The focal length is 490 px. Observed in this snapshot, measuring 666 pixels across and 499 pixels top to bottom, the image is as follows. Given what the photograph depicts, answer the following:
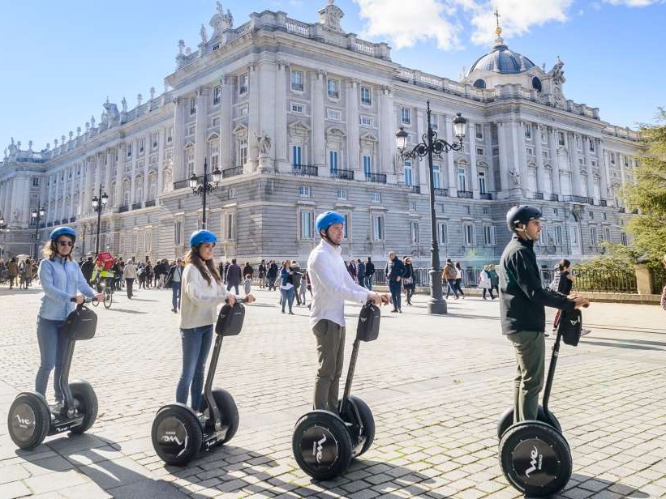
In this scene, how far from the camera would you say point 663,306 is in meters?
7.66

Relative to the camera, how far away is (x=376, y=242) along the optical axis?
34440mm

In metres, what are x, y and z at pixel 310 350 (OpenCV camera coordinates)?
(-0.39, 1.71, 8.29)

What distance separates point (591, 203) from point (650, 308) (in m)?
40.6

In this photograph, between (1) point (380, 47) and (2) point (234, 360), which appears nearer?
(2) point (234, 360)

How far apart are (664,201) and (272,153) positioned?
70.9ft

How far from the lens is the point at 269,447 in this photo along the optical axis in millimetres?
3785

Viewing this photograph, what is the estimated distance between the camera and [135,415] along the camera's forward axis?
461cm

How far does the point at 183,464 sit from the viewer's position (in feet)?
11.1

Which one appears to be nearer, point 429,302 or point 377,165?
point 429,302

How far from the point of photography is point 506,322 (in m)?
3.29

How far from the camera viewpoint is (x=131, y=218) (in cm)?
4938

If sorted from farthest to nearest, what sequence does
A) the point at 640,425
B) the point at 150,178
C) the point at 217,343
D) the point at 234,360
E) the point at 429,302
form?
1. the point at 150,178
2. the point at 429,302
3. the point at 234,360
4. the point at 640,425
5. the point at 217,343

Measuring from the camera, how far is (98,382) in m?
5.89

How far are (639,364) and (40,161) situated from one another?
271 feet

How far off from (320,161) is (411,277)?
1695 cm

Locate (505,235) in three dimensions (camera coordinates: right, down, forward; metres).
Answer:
(15.69, -1.30, 44.63)

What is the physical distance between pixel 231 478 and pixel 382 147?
34.6m

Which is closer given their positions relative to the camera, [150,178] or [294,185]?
[294,185]

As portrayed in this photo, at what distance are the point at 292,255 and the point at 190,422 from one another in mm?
28259

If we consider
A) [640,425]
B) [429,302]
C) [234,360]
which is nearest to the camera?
[640,425]

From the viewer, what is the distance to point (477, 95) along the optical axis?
156 ft

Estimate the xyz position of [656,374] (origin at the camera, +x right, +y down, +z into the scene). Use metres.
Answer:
(4.17, 1.62, 6.35)
